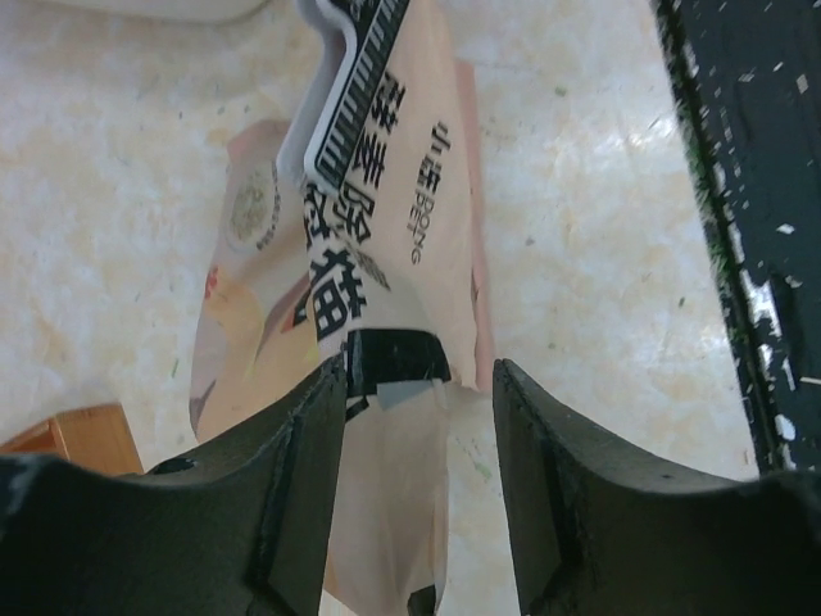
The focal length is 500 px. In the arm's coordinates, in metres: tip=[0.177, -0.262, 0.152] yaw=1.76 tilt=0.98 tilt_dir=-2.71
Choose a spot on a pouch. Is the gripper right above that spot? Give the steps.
Pouch: at (384, 231)
Where the gripper would land: (451, 368)
Error right in the picture ≈ -0.030 m
Error up in the picture ≈ 0.054 m
Picture right, in the arm's axes = (cos(yaw), sin(yaw)) = (cos(1.76), sin(1.76)) = (-0.188, 0.982)
Picture up, in the arm's axes = (-sin(yaw), cos(yaw)) = (-0.982, -0.188)
Move = error right · picture right + error up · picture up = -0.030 · (-0.188, 0.982) + 0.054 · (-0.982, -0.188) = (-0.047, -0.040) m
Target = tip + move = (0.177, -0.262) + (-0.047, -0.040) = (0.130, -0.302) m
Length of the move = √((-0.047)² + (-0.040)²) = 0.062 m
Lined up (within 0.02 m)? 0.062 ≥ 0.02, so no
